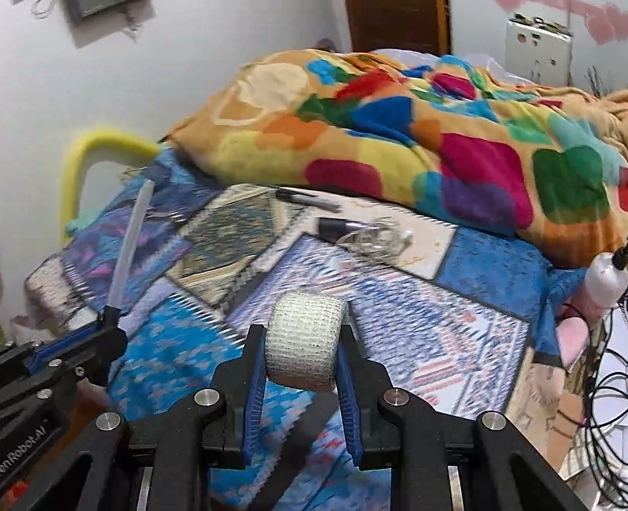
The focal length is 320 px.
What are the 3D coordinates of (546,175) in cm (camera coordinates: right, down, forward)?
(36.2, -12.2, 39.7)

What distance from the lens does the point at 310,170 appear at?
553 mm

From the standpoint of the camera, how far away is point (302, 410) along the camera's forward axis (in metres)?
0.29

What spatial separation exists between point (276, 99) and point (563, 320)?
717 millimetres

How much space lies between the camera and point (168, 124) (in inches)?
52.13

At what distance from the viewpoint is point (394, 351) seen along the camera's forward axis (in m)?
0.32

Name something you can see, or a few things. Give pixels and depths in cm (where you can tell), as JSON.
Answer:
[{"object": "pump bottle", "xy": [613, 272]}, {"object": "white bandage roll", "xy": [305, 340], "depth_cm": 10.6}]

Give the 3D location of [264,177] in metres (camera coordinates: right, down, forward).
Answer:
(-0.092, -0.148, 0.596)

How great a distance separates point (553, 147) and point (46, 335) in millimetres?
1360

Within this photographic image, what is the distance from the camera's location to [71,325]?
0.37 m

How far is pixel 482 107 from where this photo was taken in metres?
0.52

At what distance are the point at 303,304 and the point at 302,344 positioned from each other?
1.5 cm

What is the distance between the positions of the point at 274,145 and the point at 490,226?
0.40 meters

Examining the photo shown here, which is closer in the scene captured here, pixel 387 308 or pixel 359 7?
pixel 387 308

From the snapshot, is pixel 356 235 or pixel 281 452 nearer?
pixel 281 452

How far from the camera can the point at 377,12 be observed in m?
2.10

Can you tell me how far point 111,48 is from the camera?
91.5cm

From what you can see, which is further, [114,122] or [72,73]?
[114,122]
